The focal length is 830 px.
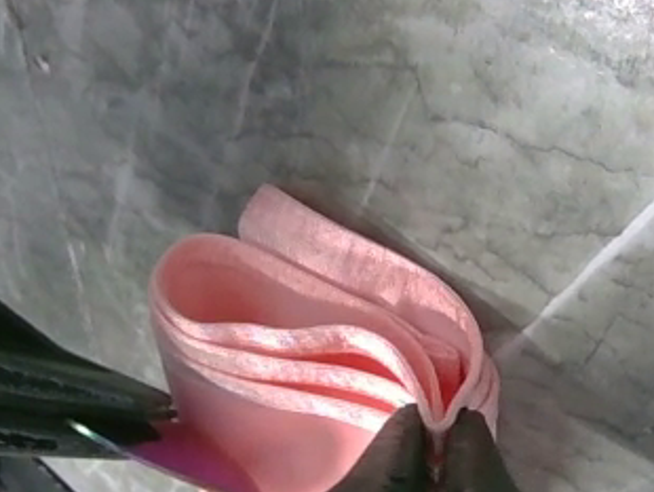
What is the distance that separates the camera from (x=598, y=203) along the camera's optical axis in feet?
0.405

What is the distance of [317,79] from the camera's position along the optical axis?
0.522 feet

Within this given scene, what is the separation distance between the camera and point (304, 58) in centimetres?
16.0

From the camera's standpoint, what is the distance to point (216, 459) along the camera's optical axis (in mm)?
180

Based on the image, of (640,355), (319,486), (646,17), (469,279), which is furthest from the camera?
(319,486)

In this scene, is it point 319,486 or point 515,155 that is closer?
point 515,155

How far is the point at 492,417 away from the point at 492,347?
0.043 feet

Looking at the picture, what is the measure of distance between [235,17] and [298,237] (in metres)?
0.044

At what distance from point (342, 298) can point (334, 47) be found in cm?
4.6

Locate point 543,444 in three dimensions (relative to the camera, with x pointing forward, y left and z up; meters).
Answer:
(0.156, -0.042, -0.039)

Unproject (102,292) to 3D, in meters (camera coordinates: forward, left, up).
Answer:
(0.281, 0.071, -0.016)

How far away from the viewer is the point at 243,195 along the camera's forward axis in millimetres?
195

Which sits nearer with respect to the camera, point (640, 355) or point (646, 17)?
point (646, 17)

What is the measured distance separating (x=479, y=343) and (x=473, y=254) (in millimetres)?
16

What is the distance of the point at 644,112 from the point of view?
0.366 ft

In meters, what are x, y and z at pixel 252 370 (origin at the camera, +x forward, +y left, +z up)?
(0.159, 0.014, -0.024)

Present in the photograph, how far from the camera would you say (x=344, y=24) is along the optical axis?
5.82 inches

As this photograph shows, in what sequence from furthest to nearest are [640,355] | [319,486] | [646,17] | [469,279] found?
[319,486] > [469,279] > [640,355] > [646,17]

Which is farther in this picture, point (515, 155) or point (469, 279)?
point (469, 279)

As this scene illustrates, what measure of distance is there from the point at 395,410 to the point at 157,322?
5.6 centimetres

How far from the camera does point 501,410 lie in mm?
161

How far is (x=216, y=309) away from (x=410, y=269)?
0.040m

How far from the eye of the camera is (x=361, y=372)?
0.149 m
